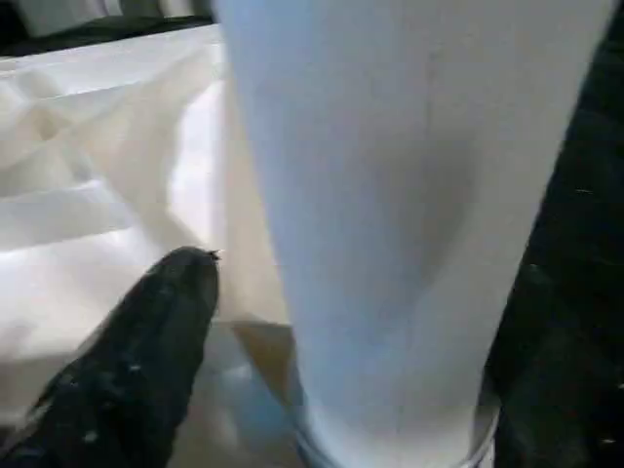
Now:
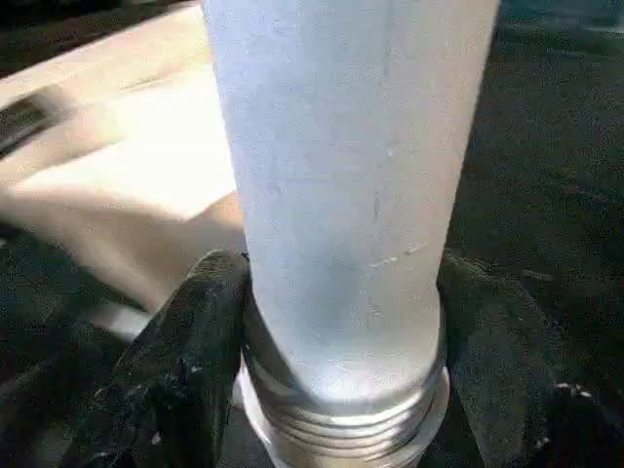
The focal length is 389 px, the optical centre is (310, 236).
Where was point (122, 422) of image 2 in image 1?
on the gripper
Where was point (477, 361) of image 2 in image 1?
on the gripper
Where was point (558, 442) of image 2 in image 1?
out of view
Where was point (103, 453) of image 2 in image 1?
on the gripper
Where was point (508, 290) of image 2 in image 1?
on the gripper
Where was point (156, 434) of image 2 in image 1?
on the gripper
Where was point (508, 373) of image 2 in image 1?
on the gripper
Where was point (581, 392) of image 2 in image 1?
on the gripper
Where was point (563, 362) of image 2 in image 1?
on the gripper
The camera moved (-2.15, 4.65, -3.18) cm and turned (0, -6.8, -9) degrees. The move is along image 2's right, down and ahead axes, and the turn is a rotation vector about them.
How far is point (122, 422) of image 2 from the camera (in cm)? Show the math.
Same point in image 1: it moves with the camera, so can't triangulate
Depth: about 5.3 cm
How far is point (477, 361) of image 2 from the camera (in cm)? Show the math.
Same point in image 1: it moves with the camera, so can't triangulate
Depth: about 7.7 cm
